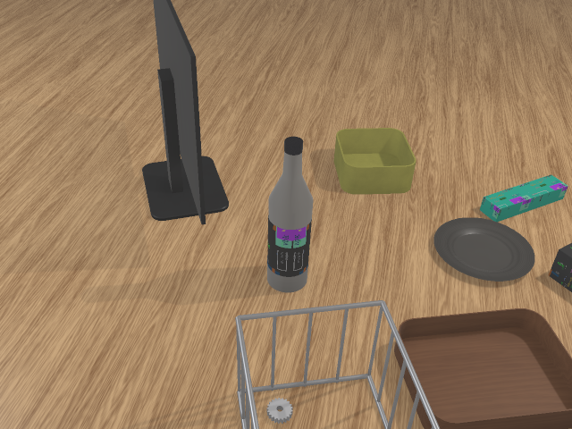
- How far away from the viewer does the plate seen at (x=484, y=249) sit?
- approx. 4.0 ft
- Roughly how far is the monitor seen at (x=180, y=131) from the tray seen at (x=493, y=372) in the actual scene?
- approx. 2.4 ft
- Need depth of the monitor seen at (x=180, y=131) from the camera.
- approx. 4.0 ft
- Pixel (x=471, y=224) nearer to the lens than the tray seen at (x=493, y=372)? True or false?
- false
